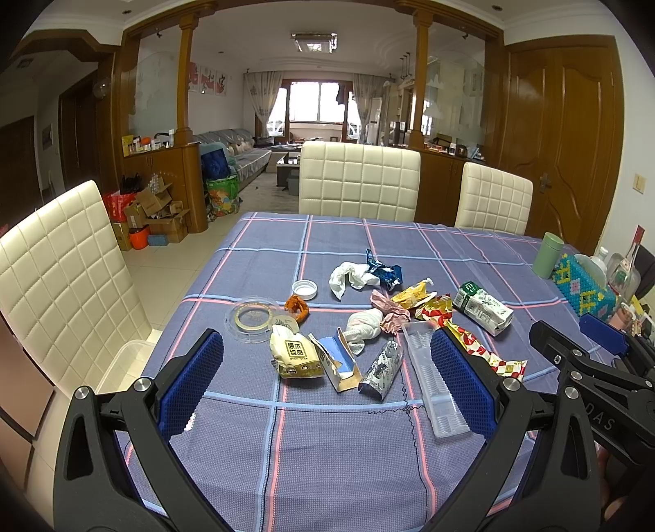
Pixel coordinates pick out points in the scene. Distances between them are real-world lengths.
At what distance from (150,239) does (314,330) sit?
2.32 metres

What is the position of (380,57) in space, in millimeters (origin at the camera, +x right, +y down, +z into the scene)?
(965, -3724, 3381)

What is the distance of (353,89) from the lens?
15.611 ft

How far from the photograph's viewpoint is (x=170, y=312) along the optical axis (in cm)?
133.3

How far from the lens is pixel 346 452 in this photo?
198 millimetres

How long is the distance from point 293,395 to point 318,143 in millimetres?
703

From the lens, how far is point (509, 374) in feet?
0.79

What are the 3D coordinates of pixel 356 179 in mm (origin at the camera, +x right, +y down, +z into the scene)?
(94, -265, 773)

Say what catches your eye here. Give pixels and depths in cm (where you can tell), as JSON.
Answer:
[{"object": "orange scrap", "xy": [298, 308], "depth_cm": 37.3}, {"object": "torn blue-and-white box", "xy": [338, 362], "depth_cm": 28.6}, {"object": "white bottle cap", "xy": [305, 289], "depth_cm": 40.8}, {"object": "clear round lid", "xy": [252, 317]}, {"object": "beige snack bag", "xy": [296, 357], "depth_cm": 26.2}]

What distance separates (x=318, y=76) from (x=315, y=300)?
19.755 feet

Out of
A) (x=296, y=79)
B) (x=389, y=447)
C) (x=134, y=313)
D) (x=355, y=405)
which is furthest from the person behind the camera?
(x=296, y=79)

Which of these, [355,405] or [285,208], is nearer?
[355,405]

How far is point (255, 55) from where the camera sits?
348.2 centimetres

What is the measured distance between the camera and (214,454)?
0.586ft

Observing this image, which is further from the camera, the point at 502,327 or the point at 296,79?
the point at 296,79

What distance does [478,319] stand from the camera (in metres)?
0.35

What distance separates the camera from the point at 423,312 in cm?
36.3

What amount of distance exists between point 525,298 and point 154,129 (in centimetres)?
292.6
